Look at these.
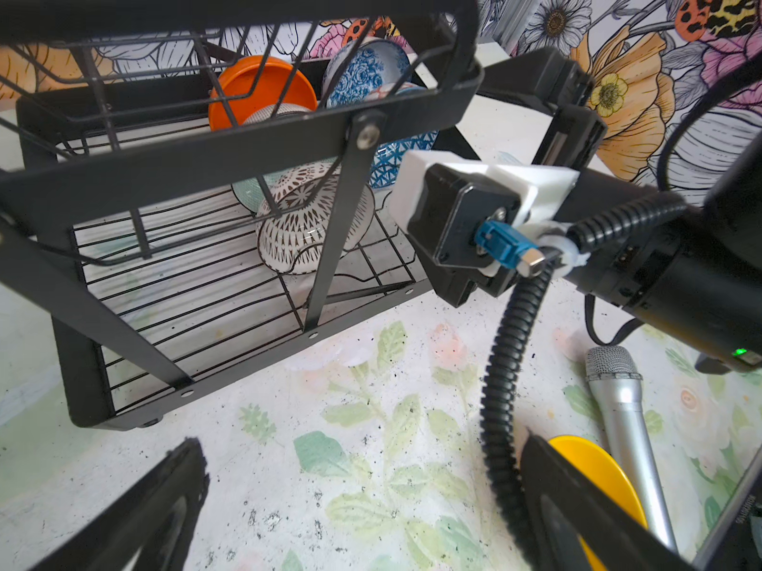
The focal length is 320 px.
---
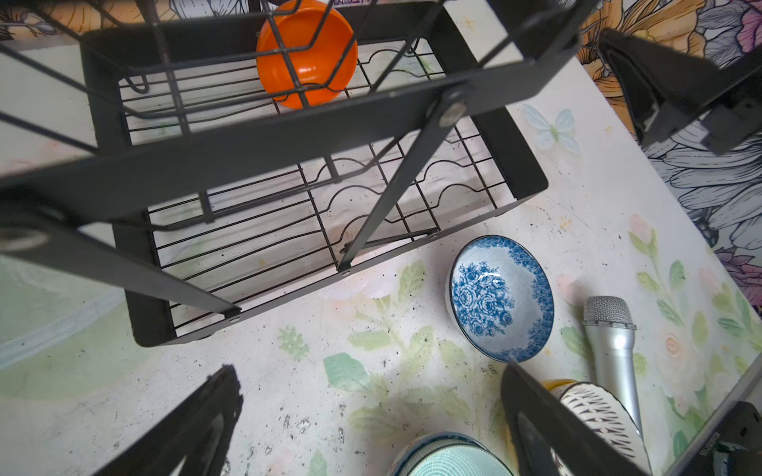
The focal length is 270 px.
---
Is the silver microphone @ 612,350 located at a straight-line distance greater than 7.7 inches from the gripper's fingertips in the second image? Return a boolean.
true
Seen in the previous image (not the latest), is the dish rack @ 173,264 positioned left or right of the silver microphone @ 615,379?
left
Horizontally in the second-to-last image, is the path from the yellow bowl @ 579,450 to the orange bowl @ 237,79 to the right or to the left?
left
